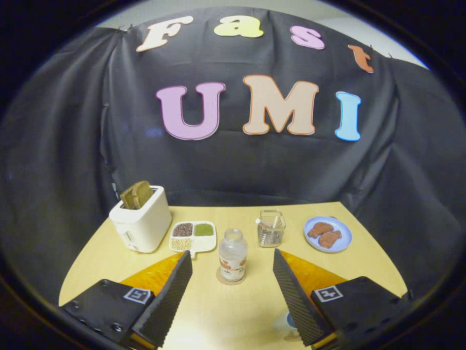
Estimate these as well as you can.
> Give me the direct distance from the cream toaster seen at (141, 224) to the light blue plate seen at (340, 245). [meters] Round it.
~0.61 meters
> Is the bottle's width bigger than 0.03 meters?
yep
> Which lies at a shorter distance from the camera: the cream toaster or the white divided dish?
the cream toaster
